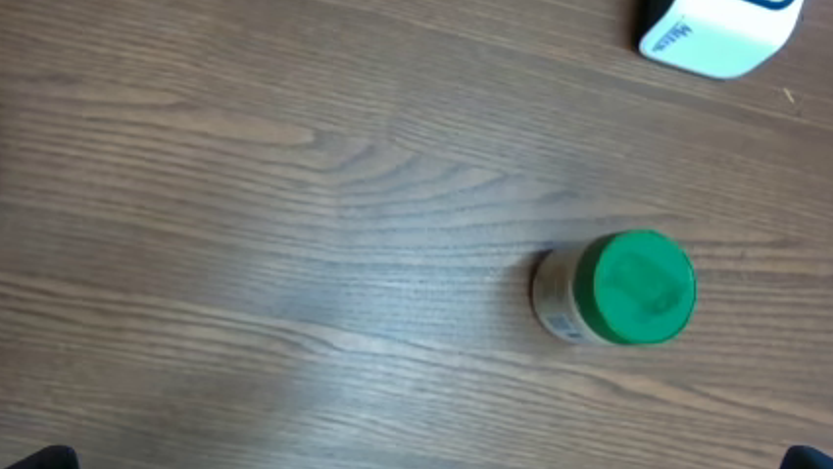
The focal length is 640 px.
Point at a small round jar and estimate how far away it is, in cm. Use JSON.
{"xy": [616, 283], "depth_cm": 35.3}
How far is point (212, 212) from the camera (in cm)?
39.3
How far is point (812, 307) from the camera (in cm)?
47.8
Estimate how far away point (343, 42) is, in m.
0.422
